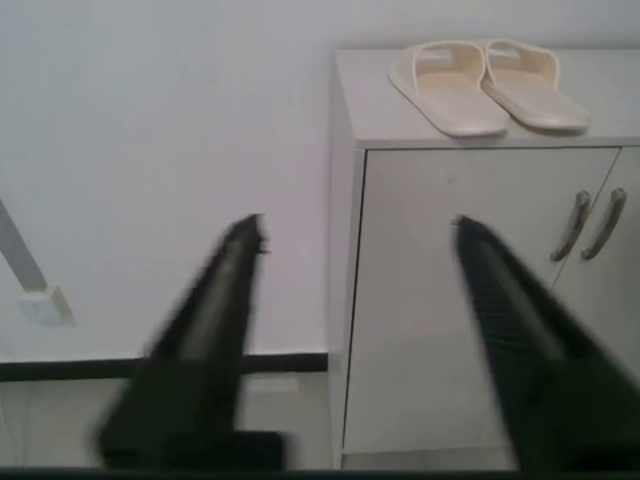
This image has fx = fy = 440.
[INFO] nearer item, the spot at pixel (8,403) vs the spot at pixel (468,144): the spot at pixel (468,144)
[INFO] nearer item, the spot at pixel (0,294) vs the spot at pixel (575,59): the spot at pixel (575,59)
[INFO] nearer item, the spot at pixel (106,351) vs the spot at pixel (439,426): the spot at pixel (439,426)
